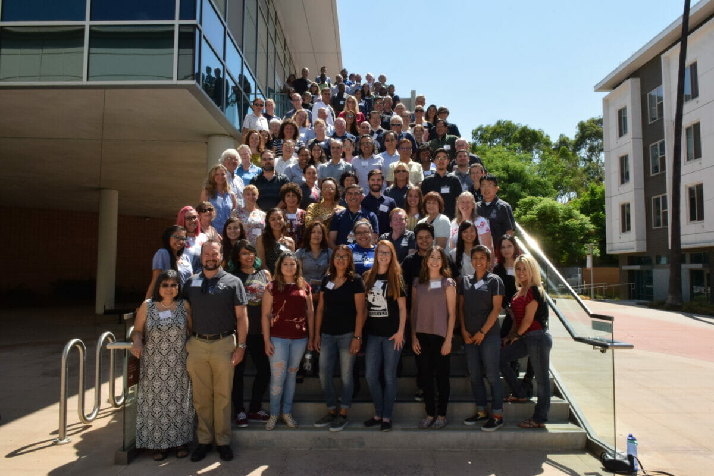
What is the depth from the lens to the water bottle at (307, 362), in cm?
487.1
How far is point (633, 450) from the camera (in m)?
4.066
